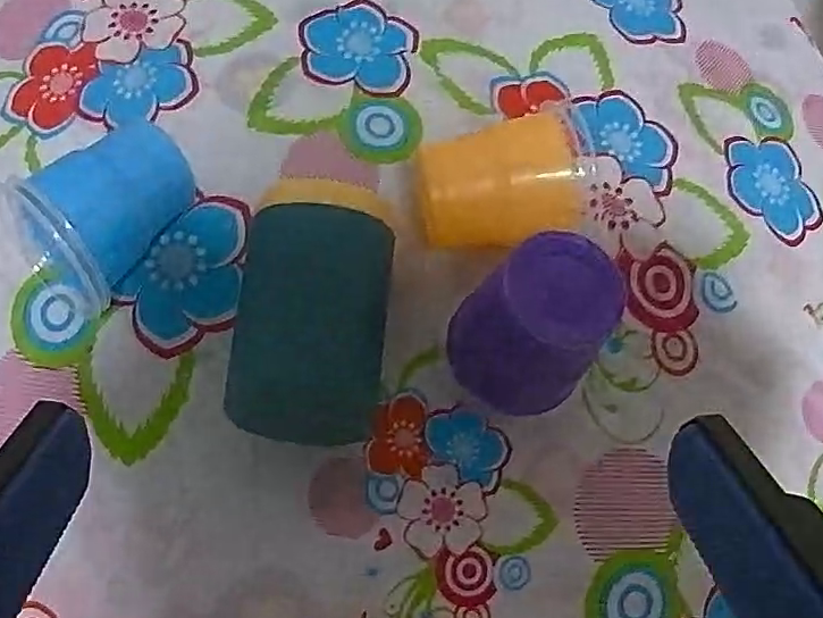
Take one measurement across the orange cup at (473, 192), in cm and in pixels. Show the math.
Actual span ≈ 8.2 cm
Opposite edges: (415, 208), (580, 163)
Span in pixels = √((580 − 415)² + (208 − 163)²) = 171 px
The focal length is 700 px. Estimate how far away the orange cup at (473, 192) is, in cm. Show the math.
Depth = focal length × actual span ÷ span in pixels = 700 × 8.2 ÷ 171 = 33.6 cm
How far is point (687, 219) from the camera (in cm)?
39.6
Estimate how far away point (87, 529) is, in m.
0.276
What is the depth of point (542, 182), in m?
0.323
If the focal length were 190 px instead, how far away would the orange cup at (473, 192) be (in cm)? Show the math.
Depth = focal length × actual span ÷ span in pixels = 190 × 8.2 ÷ 171 = 9.1 cm
